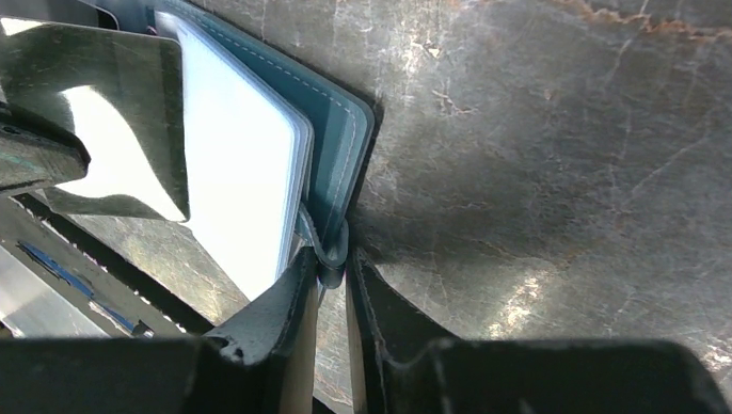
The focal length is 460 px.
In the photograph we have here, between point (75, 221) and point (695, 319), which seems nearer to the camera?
point (695, 319)

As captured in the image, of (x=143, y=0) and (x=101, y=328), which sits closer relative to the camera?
(x=143, y=0)

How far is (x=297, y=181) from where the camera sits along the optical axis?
0.414 ft

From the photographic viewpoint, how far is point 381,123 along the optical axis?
0.12 m

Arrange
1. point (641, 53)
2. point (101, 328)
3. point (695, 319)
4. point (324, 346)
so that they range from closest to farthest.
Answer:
point (641, 53) < point (695, 319) < point (324, 346) < point (101, 328)

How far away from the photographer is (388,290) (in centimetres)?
10.4

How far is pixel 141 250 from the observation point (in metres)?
0.25

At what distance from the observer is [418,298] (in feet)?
0.48

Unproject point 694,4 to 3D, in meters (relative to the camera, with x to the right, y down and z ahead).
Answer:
(0.051, -0.031, 0.074)

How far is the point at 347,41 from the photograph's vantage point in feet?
0.36

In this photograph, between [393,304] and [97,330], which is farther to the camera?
[97,330]

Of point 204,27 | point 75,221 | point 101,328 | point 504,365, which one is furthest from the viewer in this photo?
point 101,328

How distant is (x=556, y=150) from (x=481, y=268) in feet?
0.14

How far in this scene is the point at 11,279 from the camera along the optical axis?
0.51 meters

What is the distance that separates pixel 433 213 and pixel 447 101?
33 mm

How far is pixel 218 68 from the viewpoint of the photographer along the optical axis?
4.84 inches

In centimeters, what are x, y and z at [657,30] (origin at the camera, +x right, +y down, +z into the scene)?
(4.8, -2.9, 7.8)

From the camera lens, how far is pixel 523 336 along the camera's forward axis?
13.5cm

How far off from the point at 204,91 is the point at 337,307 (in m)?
0.09

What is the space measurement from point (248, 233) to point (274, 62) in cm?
6.0

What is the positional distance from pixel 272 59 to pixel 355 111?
2.7cm

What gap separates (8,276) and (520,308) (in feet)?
1.96

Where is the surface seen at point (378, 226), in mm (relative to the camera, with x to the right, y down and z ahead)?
(3, 6, 139)
